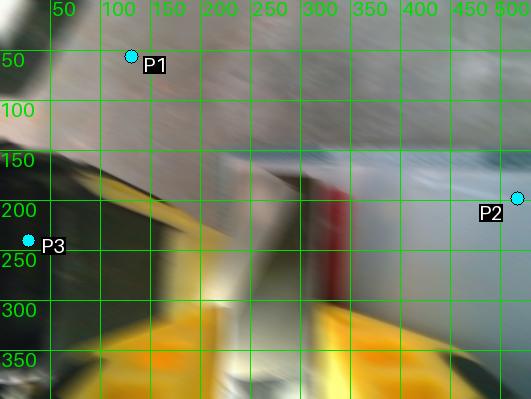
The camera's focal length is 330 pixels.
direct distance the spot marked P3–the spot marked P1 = 146 millimetres
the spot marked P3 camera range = 90 millimetres
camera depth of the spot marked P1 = 197 millimetres
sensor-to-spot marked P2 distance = 65 millimetres
